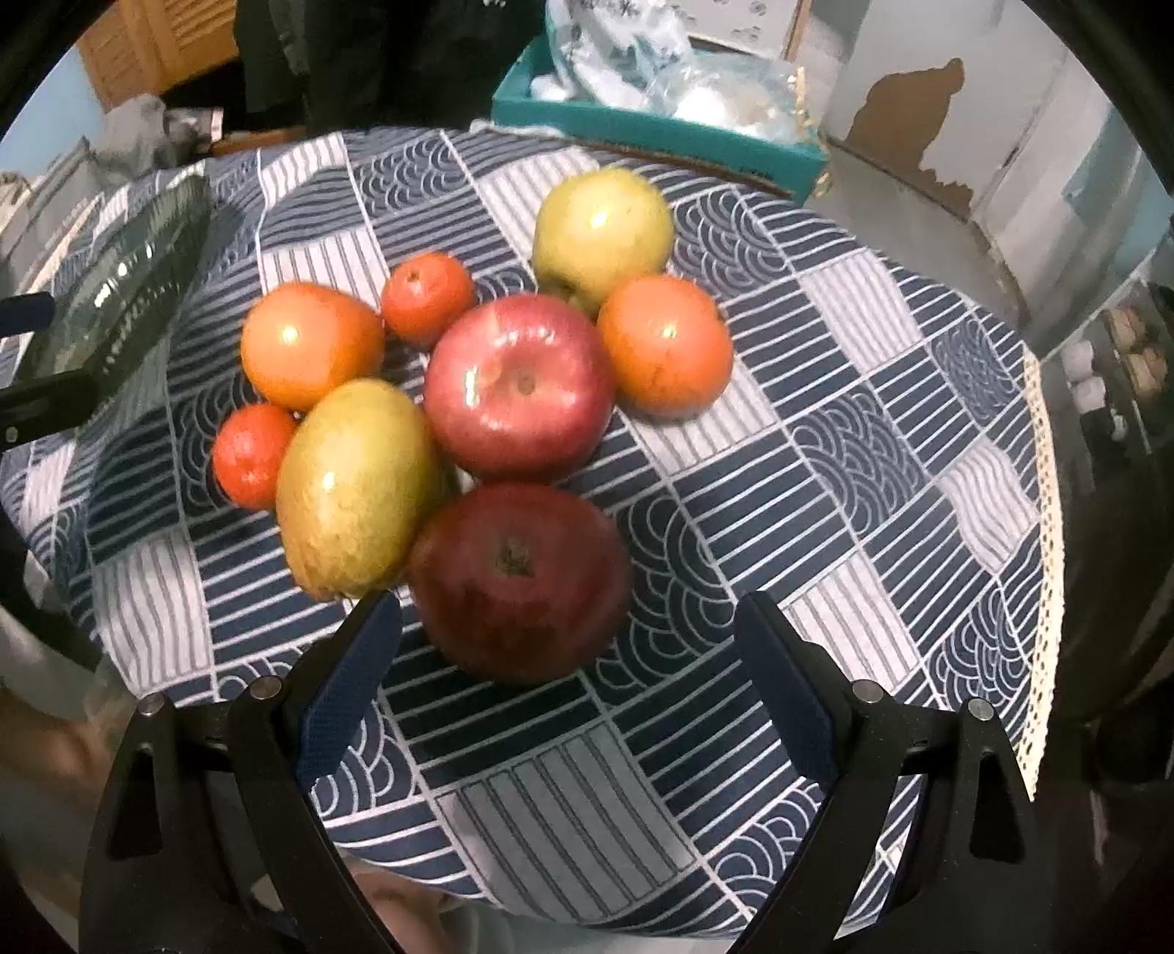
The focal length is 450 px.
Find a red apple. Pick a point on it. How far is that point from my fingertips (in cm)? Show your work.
Where the fingertips would meet: at (571, 599), depth: about 12.9 cm
Red apple: at (519, 382), depth: about 14.6 cm
Ahead = object depth - fingertip depth = 14.6 - 12.9 = 1.7 cm
Right of the fingertips: about -1.7 cm
Down from the fingertips: about -6.7 cm
Distance = sqrt(ahead^2 + right^2 + down^2) = sqrt(1.7^2 + (-1.7)^2 + (-6.7)^2) = 7.1 cm
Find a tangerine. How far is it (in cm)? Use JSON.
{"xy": [666, 339], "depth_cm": 16.3}
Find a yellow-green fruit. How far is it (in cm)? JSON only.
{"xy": [605, 223], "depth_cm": 17.7}
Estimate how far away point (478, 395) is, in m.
0.145
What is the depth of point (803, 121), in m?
0.292
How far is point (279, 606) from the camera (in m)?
0.156
